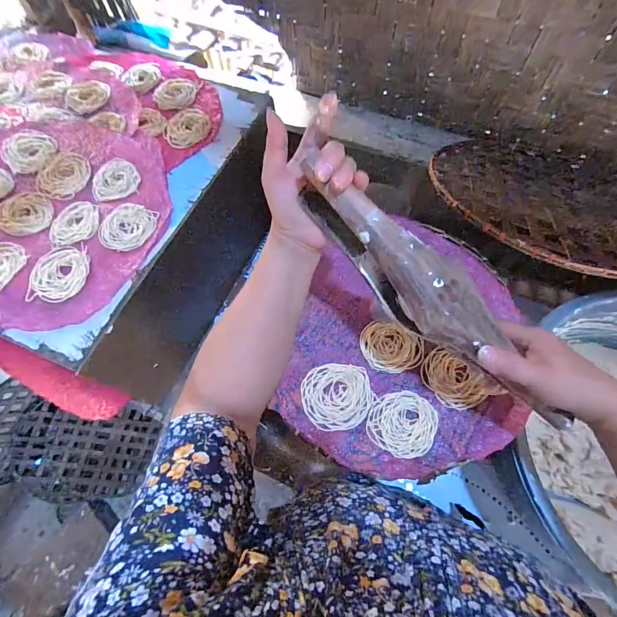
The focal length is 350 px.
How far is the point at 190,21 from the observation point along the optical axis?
2.982ft

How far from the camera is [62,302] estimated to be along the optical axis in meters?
0.455

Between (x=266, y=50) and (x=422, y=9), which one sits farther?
(x=266, y=50)

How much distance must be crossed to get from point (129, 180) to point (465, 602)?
1.993 ft

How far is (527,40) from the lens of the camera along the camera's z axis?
553mm

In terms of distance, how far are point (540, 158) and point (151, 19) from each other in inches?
38.63

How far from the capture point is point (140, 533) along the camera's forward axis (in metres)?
0.218

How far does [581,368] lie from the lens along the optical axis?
0.283 meters

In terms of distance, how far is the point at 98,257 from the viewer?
47.6 centimetres

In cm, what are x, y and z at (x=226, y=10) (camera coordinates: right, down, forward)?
(-20.7, -75.7, 91.0)

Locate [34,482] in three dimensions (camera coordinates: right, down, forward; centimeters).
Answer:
(-90.6, 57.8, 118.1)

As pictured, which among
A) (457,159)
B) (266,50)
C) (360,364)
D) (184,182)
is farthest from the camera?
(266,50)

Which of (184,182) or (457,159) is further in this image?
(457,159)

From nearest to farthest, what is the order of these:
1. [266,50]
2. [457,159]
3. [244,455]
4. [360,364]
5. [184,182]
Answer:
1. [244,455]
2. [360,364]
3. [184,182]
4. [457,159]
5. [266,50]

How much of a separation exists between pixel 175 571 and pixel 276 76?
956 millimetres

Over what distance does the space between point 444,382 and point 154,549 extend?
33.0 cm

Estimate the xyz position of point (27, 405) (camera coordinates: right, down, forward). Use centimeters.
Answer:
(-91.6, 31.8, 116.8)

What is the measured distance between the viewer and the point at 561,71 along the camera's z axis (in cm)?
56.9

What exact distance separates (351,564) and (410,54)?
776mm

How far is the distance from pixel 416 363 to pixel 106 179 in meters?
0.509

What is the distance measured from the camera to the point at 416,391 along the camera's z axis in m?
0.415

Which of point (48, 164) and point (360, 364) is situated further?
point (48, 164)

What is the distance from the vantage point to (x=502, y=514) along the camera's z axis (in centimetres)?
53.2
